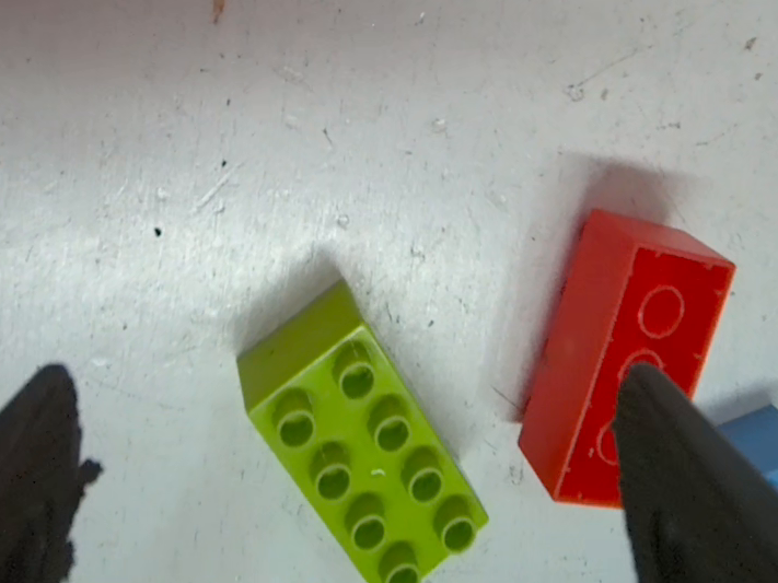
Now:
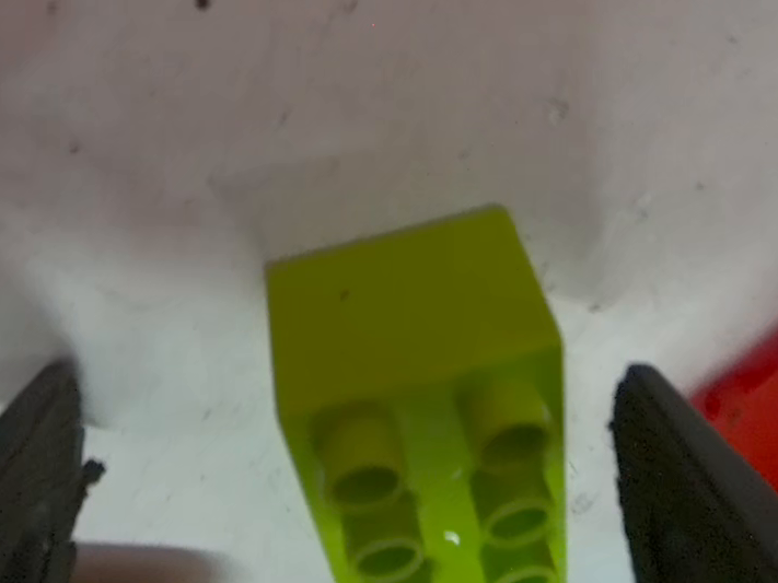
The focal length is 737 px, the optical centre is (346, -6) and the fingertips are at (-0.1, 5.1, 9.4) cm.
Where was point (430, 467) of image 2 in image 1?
[335, 416]
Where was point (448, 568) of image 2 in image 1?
[389, 498]
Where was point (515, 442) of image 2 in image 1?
[362, 377]
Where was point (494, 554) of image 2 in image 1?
[399, 466]
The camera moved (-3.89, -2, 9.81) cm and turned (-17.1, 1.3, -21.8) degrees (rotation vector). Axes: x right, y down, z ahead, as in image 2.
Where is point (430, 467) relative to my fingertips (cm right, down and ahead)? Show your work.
In image 1: (335, 416)
Lens distortion: small
Without the rotation = (335, 416) rotated by (17.1, -1.3, 21.8) degrees = (220, 133)
Disparity in y = 133 - 467 = -334 px
Pixels from centre = 133 - (-6) = 139 px
Depth = (focal length · move down - pixels from centre · move ahead) / disparity = (737 · (-2) - 139 · 9.81) / (-334) = (-1474 - 1363.59) / (-334) = -2837.59 / (-334) = 8.5 cm
Right of the camera ≈ 1.0 cm
Down from the camera ≈ 5.1 cm
Offset = (right, down, depth) - fingertips = (1.0, 5.1, 8.5) - (-0.1, 5.1, 9.4) = (1.1, 0.0, -0.9) cm
Between the fingers? yes
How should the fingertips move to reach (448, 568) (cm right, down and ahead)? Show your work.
In image 1: (389, 498)
Lens distortion: small
Without the rotation = (389, 498) rotated by (17.1, -1.3, 21.8) degrees = (241, 208)
Disparity in y = 208 - 568 = -360 px
Pixels from centre = 208 - (-6) = 214 px
Depth = (focal length · move down - pixels from centre · move ahead) / disparity = (737 · (-2) - 214 · 9.81) / (-360) = (-1474 - 2099.34) / (-360) = -3573.34 / (-360) = 9.9 cm
Right of the camera ≈ 1.4 cm
Down from the camera ≈ 7.2 cm
Offset = (right, down, depth) - fingertips = (1.4, 7.2, 9.9) - (-0.1, 5.1, 9.4) = (1.5, 2.1, 0.5) cm
Between the fingers? no
